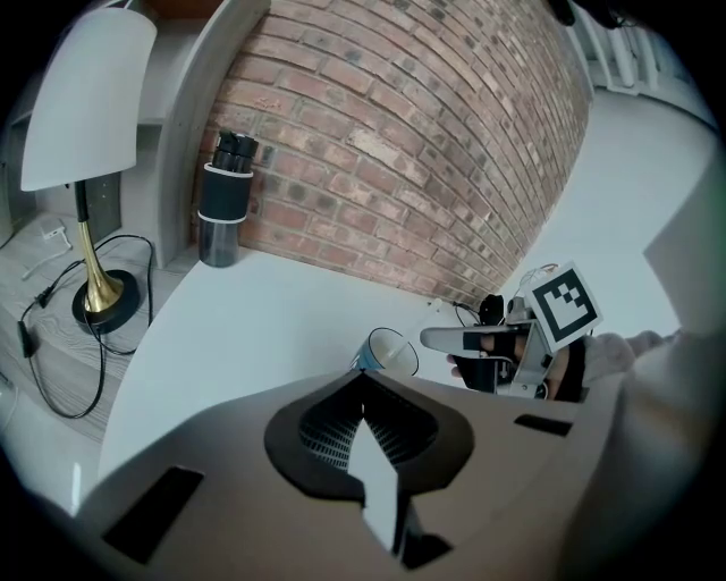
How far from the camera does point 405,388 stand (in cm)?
7.3

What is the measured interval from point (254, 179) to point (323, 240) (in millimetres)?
221

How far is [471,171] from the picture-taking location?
41.0 centimetres

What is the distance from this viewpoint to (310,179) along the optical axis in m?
0.34

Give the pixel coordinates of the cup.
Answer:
(385,351)

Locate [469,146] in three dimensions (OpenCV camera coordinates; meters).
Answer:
(0.304, -0.404, 0.361)

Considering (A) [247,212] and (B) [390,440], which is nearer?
(B) [390,440]

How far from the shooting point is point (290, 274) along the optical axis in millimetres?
398

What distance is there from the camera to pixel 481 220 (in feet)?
1.75

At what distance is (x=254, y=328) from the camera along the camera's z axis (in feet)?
0.81

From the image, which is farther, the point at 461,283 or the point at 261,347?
the point at 461,283

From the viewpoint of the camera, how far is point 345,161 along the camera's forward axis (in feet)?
1.10

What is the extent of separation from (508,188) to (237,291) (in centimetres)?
88.5

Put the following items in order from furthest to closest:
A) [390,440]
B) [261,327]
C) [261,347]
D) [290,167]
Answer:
[290,167] → [261,327] → [261,347] → [390,440]

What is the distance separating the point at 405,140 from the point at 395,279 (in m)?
0.42

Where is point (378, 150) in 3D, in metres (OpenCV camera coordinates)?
(0.036, -0.318, 0.334)

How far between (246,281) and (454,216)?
1.982 feet

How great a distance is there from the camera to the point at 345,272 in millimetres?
521
